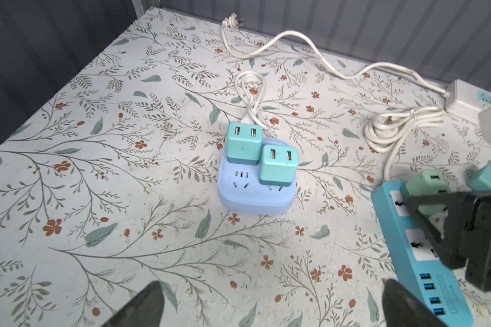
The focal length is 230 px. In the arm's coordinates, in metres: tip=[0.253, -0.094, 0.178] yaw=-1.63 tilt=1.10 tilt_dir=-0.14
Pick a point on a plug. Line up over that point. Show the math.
Plug: pixel (280, 158)
Going straight down, the gripper lands at: (245, 322)
Gap right in the image: about 0.025 m
Gap up in the image: about 0.136 m
Image right, in the arm's axes = (cos(yaw), sin(yaw)) = (cos(-1.63), sin(-1.63)) = (-0.059, -0.998)
Image up, in the arm's axes = (-sin(yaw), cos(yaw)) = (0.998, -0.059)
Move = gap right * image right + gap up * image up = 0.025 * (-0.059, -0.998) + 0.136 * (0.998, -0.059) = (0.134, -0.033) m
Goal = tip + move = (0.253, -0.094) + (0.134, -0.033) = (0.387, -0.127) m
Distance to move = sqrt(0.134^2 + (-0.033)^2) = 0.138 m
Lined up to begin with (within 0.02 m)? 0.138 >= 0.02, so no
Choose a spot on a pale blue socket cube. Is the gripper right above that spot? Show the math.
Pale blue socket cube: pixel (243, 145)
Going straight down, the gripper lands at: (245, 322)
Gap right in the image: about -0.014 m
Gap up in the image: about 0.154 m
Image right, in the arm's axes = (cos(yaw), sin(yaw)) = (cos(-1.63), sin(-1.63)) = (-0.059, -0.998)
Image up, in the arm's axes = (-sin(yaw), cos(yaw)) = (0.998, -0.059)
Move = gap right * image right + gap up * image up = -0.014 * (-0.059, -0.998) + 0.154 * (0.998, -0.059) = (0.155, 0.005) m
Goal = tip + move = (0.253, -0.094) + (0.155, 0.005) = (0.408, -0.089) m
Distance to move = sqrt(0.155^2 + 0.005^2) = 0.155 m
Lined up (within 0.02 m)? 0.155 >= 0.02, so no
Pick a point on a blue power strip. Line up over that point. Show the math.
Blue power strip: pixel (426, 278)
Going straight down, the gripper lands at: (245, 322)
Gap right in the image: about 0.193 m
Gap up in the image: about 0.035 m
Image right, in the arm's axes = (cos(yaw), sin(yaw)) = (cos(-1.63), sin(-1.63)) = (-0.059, -0.998)
Image up, in the arm's axes = (-sin(yaw), cos(yaw)) = (0.998, -0.059)
Move = gap right * image right + gap up * image up = 0.193 * (-0.059, -0.998) + 0.035 * (0.998, -0.059) = (0.024, -0.195) m
Goal = tip + move = (0.253, -0.094) + (0.024, -0.195) = (0.277, -0.289) m
Distance to move = sqrt(0.024^2 + (-0.195)^2) = 0.196 m
Lined up to begin with (within 0.02 m)? 0.196 >= 0.02, so no
